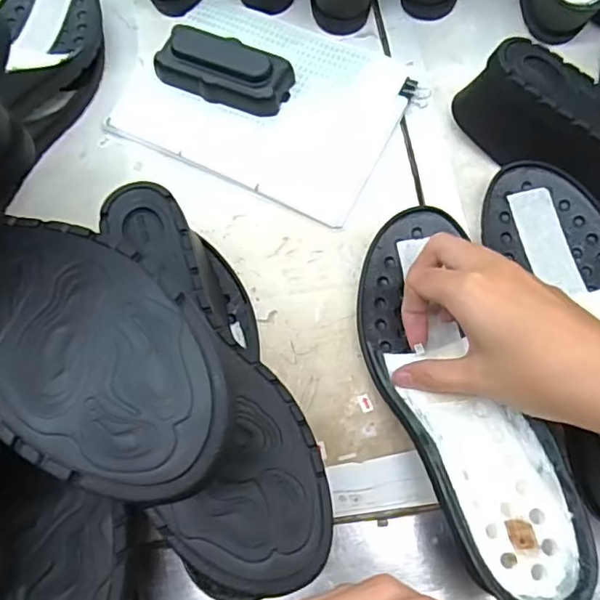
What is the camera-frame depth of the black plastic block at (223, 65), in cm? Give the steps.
Edges: (162, 47), (289, 97)
Real size across the line of sight ≈ 10.9 cm
Apparent size = √((289 − 162)² + (97 − 47)²) = 136 px
Focal length ≈ 580 px
Depth = focal length × real size / apparent size = 580 × 10.9 / 136 = 46.5 cm
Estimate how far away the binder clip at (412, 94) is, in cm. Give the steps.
Edges: (399, 90), (428, 104)
Real size across the line of sight ≈ 2.6 cm
Apparent size = √((428 − 399)² + (104 − 90)²) = 32 px
Depth = focal length × real size / apparent size = 580 × 2.6 / 32 = 47.1 cm
